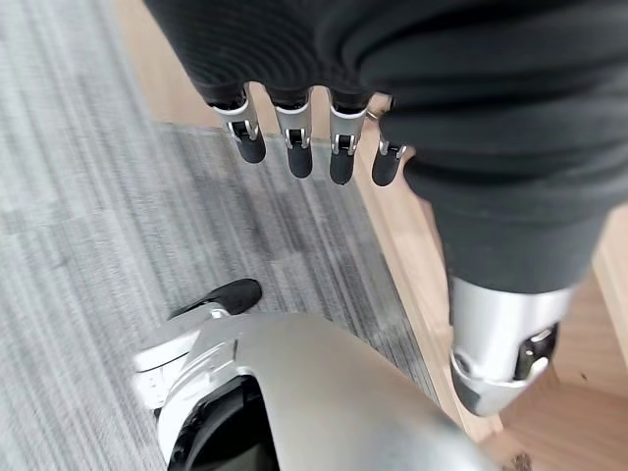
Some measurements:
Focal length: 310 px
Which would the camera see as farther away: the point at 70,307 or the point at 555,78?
The point at 70,307.
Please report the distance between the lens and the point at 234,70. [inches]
3.2 in.
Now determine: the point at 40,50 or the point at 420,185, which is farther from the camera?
The point at 40,50.
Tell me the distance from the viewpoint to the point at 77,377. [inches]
20.7 in.
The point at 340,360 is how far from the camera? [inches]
4.0 in.
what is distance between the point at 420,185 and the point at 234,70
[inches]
2.3 in.
